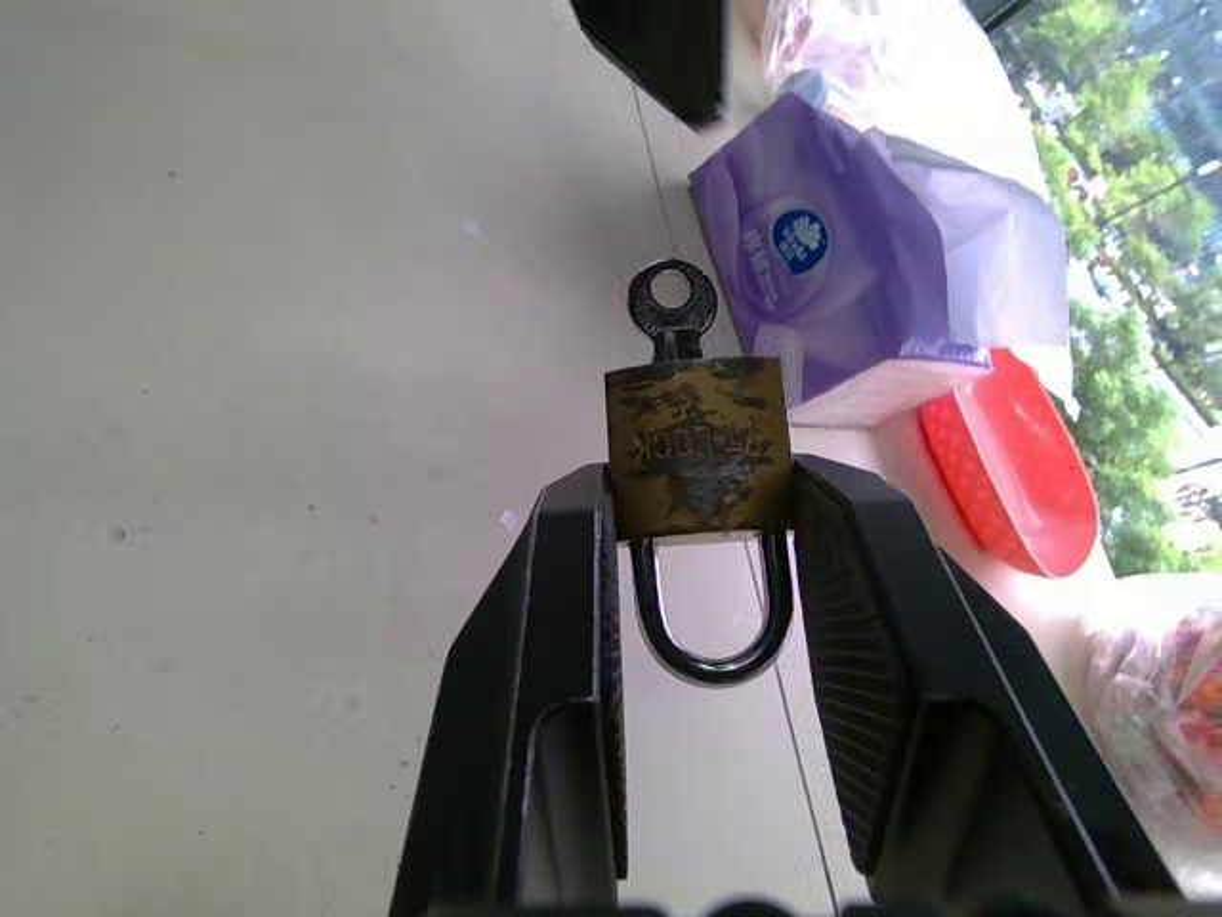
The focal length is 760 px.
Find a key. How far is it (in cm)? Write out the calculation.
Pixel: (669, 308)
Edges: (632, 321), (718, 300)
Span in pixels = sqrt((718 - 632)^2 + (321 - 300)^2) = 89 px
Physical span: about 1.4 cm
Depth = focal length * physical span / span in pixels = 760 * 1.4 / 89 = 12.0 cm
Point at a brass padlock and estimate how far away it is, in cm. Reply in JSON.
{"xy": [697, 449], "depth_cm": 9.7}
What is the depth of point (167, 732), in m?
0.14
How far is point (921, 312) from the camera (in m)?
0.28
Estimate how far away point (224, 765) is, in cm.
14.6
